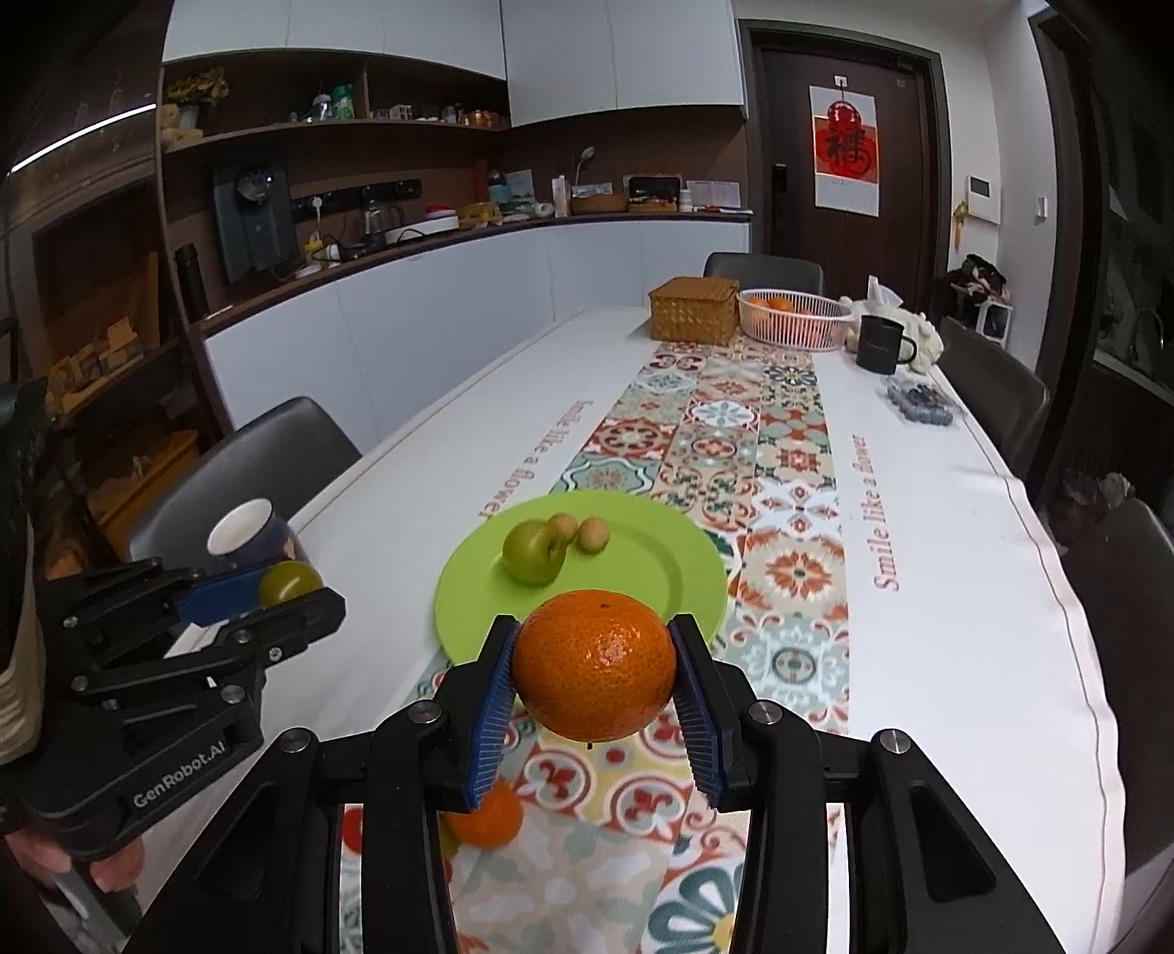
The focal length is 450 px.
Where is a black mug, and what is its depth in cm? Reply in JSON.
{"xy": [878, 346], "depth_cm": 66.4}
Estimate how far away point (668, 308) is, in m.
0.803
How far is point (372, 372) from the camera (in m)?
1.110
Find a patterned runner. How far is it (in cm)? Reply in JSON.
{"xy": [621, 859], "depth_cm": 18.8}
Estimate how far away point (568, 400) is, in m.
0.646
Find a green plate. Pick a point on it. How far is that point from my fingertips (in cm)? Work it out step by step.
Where the fingertips would meet: at (597, 629), depth ≈ 12.9 cm
Green plate: at (658, 558), depth ≈ 36.4 cm
Ahead = object depth − fingertip depth = 36.4 − 12.9 = 23.5 cm
Right of the fingertips ≈ 5.1 cm
Down from the fingertips ≈ 0.6 cm
Distance = √(ahead² + right² + down²) = √(23.5² + 5.1² + 0.6²) = 24.1 cm
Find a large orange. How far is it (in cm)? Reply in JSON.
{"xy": [593, 654], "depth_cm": 9.5}
